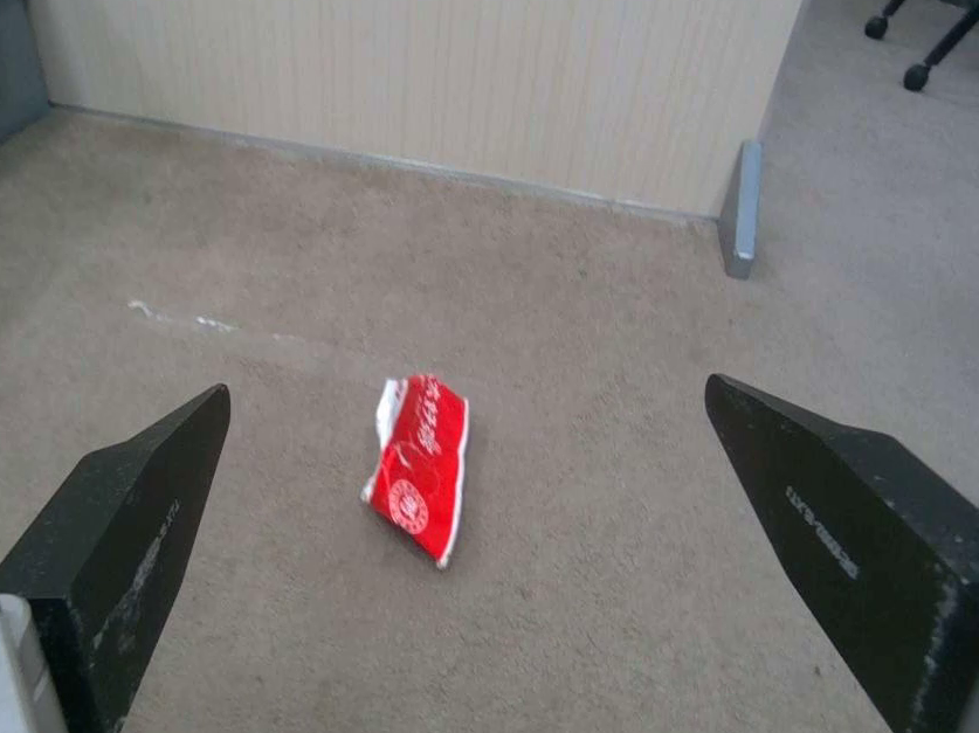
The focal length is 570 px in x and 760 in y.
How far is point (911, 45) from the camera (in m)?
1.85
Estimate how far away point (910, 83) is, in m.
1.56
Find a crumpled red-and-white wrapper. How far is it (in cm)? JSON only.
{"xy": [419, 465], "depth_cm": 53.9}
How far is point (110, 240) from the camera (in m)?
0.80
